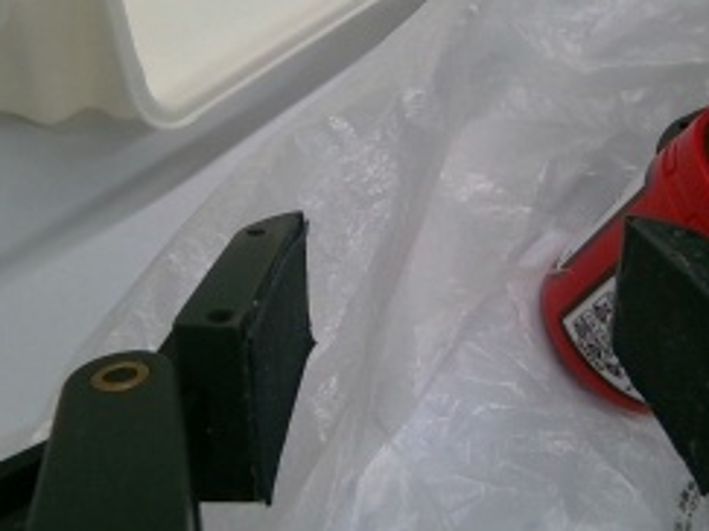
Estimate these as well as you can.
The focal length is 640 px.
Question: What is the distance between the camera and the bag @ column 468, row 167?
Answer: 224 mm.

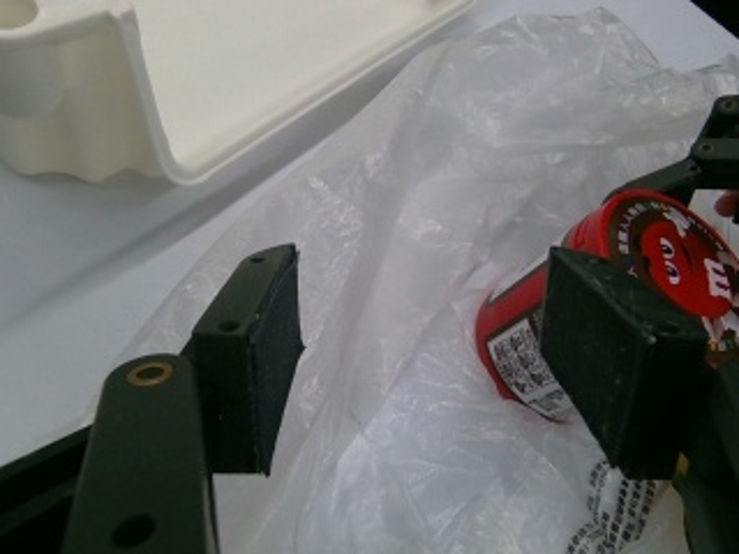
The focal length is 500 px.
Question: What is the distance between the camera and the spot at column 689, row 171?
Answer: 190 mm.

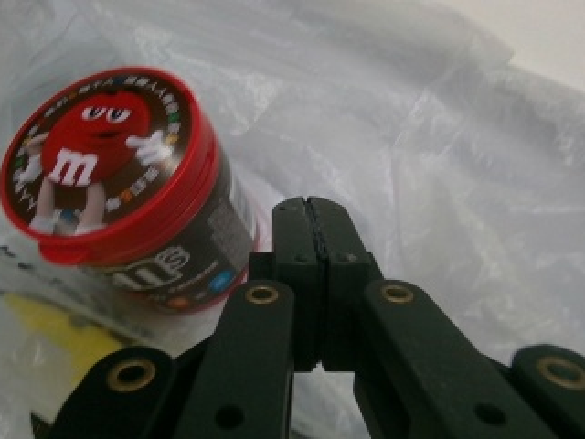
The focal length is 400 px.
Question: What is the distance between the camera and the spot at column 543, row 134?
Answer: 176 mm.

